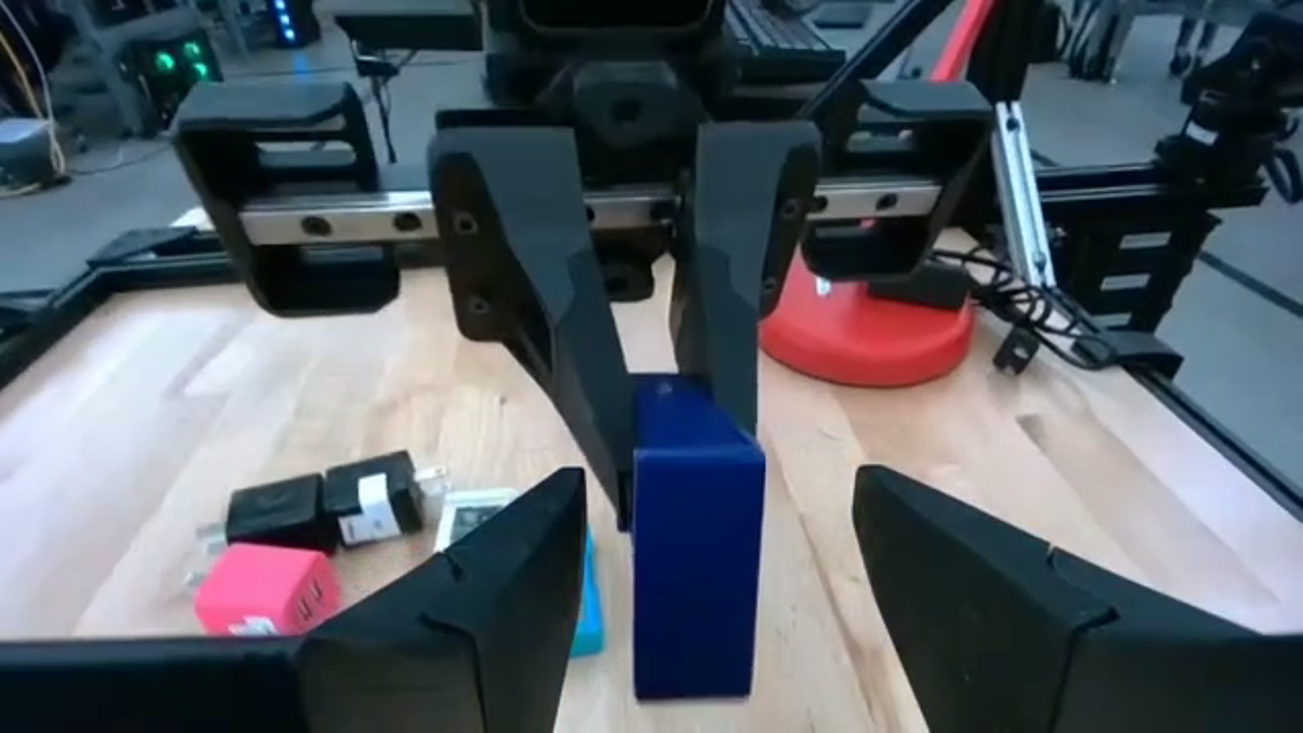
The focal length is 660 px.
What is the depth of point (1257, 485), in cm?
32.6
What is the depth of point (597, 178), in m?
0.161
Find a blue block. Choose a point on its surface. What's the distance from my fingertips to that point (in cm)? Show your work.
Where the fingertips would meet: at (718, 489), depth ≈ 11.0 cm
Blue block: at (699, 459), depth ≈ 8.3 cm
Ahead = object depth - fingertip depth = 8.3 - 11.0 = -2.7 cm
Right of the fingertips ≈ -0.5 cm
Down from the fingertips ≈ -0.8 cm
Straight-line distance = sqrt(ahead^2 + right^2 + down^2) = sqrt((-2.7)^2 + (-0.5)^2 + (-0.8)^2) = 2.9 cm
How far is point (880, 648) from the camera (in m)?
0.264
